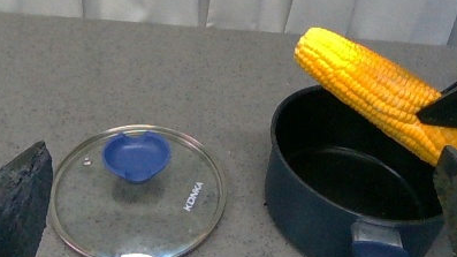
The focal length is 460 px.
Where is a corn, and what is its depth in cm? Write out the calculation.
Position in the image: (378, 88)
Opposite edges: (372, 123), (407, 71)
Span in the image = √((407 − 372)² + (123 − 71)²) = 63 px
True span ≈ 4.8 cm
Depth = focal length × true span ÷ span in the image = 460 × 4.8 ÷ 63 = 35.0 cm
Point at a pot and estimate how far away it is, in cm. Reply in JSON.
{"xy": [350, 195], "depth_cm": 44.9}
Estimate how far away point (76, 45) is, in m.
0.662
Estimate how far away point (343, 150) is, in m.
0.493
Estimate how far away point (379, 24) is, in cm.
71.6
